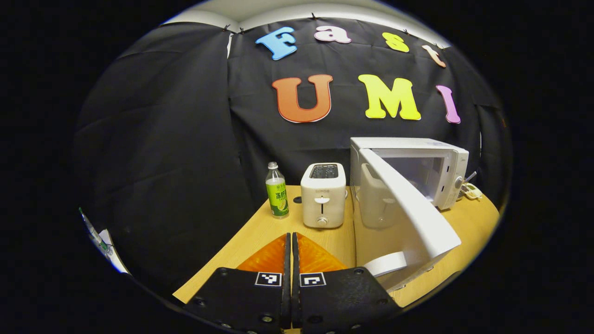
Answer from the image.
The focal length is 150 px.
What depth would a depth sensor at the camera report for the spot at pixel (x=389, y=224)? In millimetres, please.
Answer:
~125 mm
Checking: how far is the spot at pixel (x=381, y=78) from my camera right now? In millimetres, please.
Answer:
~558 mm
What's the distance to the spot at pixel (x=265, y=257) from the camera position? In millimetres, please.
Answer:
~89 mm
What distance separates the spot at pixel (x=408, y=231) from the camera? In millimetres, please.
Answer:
~80 mm
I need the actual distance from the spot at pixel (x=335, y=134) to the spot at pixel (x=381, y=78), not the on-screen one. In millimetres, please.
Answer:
~469 mm
